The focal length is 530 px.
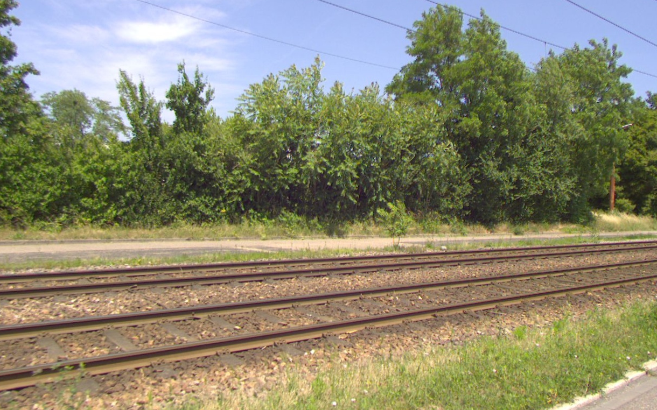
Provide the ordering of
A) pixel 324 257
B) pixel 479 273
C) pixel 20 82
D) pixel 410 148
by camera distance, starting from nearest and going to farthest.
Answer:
pixel 479 273, pixel 324 257, pixel 20 82, pixel 410 148

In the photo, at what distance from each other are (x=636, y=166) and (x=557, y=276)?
1944 inches

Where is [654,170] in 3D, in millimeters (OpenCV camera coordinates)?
(32023, -3280, 53605)

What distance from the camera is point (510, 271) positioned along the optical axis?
12.2m

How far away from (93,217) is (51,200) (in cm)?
133

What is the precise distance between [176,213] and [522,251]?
1182 centimetres

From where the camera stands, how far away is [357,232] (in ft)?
75.1

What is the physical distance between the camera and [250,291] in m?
8.23

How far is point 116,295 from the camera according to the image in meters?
7.54

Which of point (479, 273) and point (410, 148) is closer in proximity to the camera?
point (479, 273)

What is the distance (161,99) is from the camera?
740 inches

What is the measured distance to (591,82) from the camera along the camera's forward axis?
37146 millimetres

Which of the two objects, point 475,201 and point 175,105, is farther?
point 475,201

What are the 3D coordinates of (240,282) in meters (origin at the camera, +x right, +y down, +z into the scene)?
(-1.50, 1.26, 9.03)

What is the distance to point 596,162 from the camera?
3847cm

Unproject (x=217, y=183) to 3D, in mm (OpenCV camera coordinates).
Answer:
(-4009, -733, 19211)

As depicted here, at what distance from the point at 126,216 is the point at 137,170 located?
150 centimetres

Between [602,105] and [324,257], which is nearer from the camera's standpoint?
[324,257]

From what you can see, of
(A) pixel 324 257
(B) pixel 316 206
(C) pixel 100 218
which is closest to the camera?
(A) pixel 324 257

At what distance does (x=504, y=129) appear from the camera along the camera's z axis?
1119 inches

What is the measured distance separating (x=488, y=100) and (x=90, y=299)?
24296 millimetres

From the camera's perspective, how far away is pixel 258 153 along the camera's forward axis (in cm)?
2016

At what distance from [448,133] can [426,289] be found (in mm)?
21383
